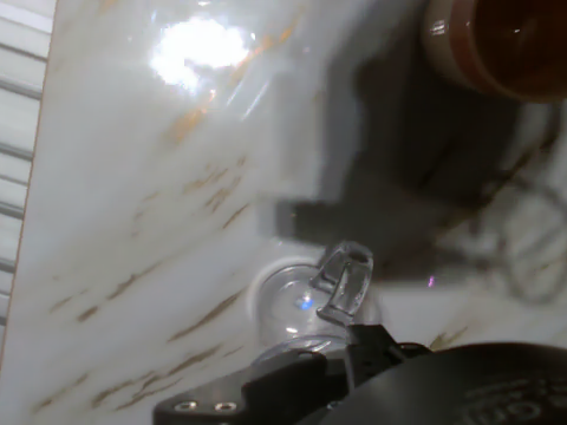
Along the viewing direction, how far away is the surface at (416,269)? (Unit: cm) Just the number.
42.0
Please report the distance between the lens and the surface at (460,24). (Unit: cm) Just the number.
28.8
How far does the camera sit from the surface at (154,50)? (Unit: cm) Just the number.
36.8
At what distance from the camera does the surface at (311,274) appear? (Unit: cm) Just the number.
41.7
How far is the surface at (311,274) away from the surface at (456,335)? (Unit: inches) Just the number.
5.2
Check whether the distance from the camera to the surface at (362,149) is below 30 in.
yes
